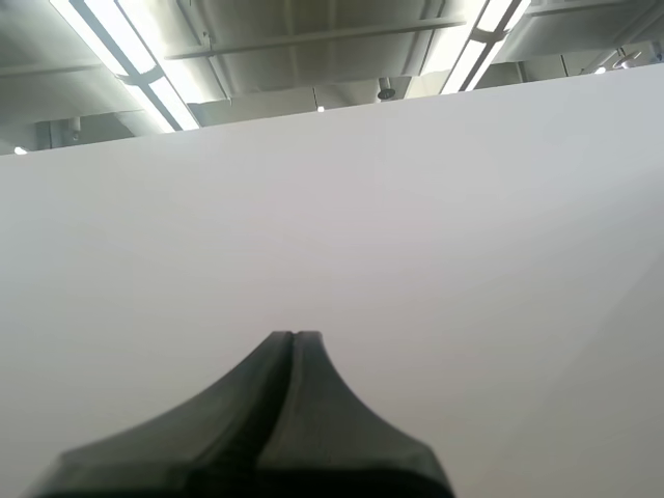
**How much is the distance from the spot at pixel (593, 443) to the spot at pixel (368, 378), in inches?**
About 12.8 inches.

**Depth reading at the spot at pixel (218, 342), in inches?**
About 22.3 inches.

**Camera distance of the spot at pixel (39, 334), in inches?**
About 22.3 inches.

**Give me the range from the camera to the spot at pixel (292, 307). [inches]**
About 22.6 inches.

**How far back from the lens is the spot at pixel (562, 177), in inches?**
About 23.9 inches.

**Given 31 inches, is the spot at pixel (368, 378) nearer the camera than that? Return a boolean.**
True

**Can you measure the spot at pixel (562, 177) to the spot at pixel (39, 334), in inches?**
About 31.5 inches.

